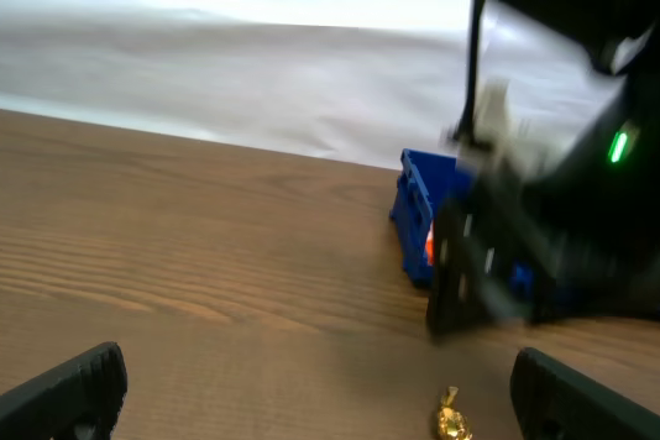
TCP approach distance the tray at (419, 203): 11 in
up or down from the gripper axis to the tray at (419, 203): down
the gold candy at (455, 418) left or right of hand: right
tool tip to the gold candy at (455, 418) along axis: 4 in
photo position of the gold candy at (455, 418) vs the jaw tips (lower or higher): lower
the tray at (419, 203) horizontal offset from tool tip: 3 in to the right
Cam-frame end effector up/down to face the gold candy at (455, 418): down
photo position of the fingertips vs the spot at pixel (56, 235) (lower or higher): lower
